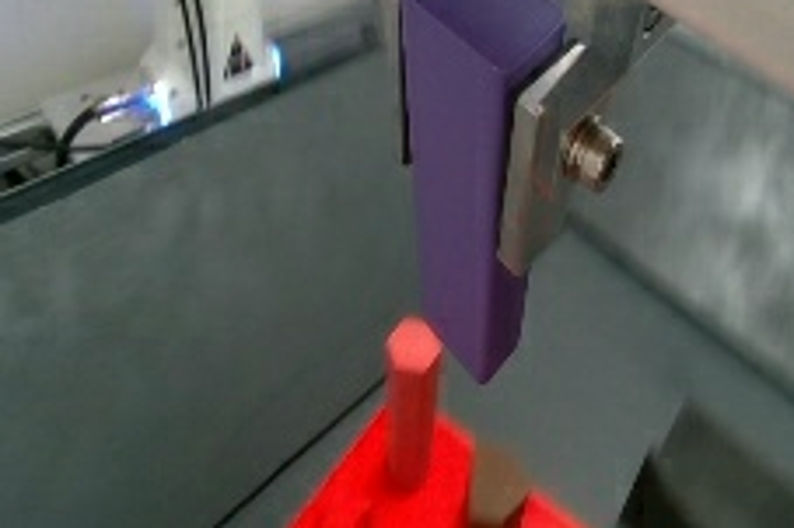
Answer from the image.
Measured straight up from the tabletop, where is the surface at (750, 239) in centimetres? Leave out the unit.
6.4
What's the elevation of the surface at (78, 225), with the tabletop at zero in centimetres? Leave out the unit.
14.7
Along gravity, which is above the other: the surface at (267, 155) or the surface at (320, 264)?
surface at (267, 155)
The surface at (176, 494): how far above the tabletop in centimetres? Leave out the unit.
2.8
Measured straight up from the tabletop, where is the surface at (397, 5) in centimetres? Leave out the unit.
34.5
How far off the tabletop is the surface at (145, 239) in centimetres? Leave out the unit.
13.0
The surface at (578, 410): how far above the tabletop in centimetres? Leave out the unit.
0.0
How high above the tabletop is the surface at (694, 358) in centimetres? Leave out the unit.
0.0
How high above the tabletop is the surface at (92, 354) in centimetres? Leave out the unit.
9.9
